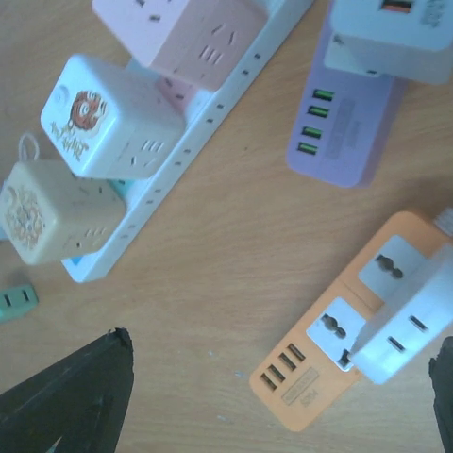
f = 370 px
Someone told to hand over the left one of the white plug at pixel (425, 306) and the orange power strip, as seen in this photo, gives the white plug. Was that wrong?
yes
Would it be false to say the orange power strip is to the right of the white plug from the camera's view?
yes
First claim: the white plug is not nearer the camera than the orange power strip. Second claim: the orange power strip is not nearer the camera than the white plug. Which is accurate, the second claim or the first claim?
the second claim
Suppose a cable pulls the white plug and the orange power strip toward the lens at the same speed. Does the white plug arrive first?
yes
